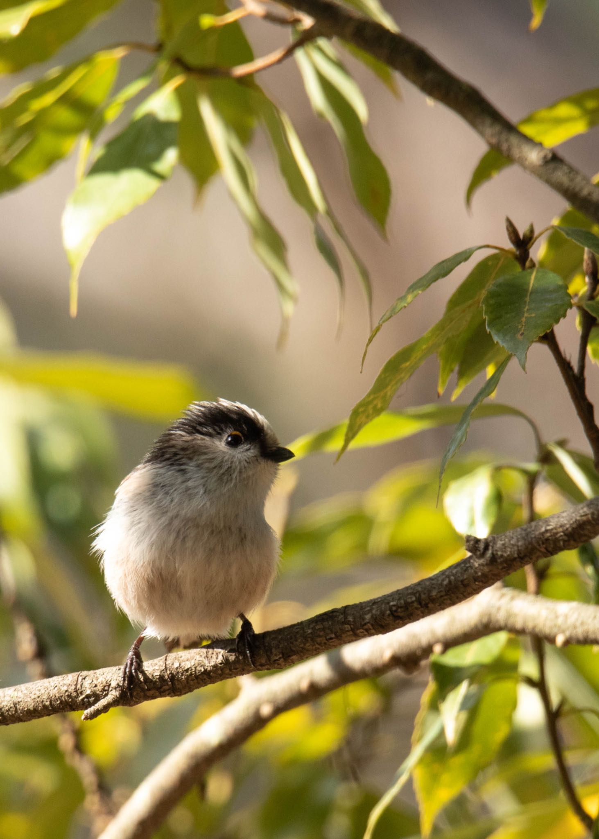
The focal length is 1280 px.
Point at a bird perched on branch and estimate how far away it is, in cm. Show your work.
Position in the image: (194, 530)
Edges: (128, 684), (234, 402)
Size in the image = √((234 - 128)² + (684 - 402)²) = 301 px
True size ≈ 7.3 cm
Depth = focal length · true size / size in the image = 1280 · 7.3 / 301 = 31.0 cm
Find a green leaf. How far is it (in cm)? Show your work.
Position in the image: (398, 427)
Edges: (289, 445), (524, 413)
Size in the image = √((524 - 289)² + (445 - 413)²) = 237 px
True size ≈ 5.2 cm
Depth = focal length · true size / size in the image = 1280 · 5.2 / 237 = 28.1 cm
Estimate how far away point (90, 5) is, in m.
0.295
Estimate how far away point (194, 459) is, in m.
0.326
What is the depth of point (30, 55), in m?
0.304
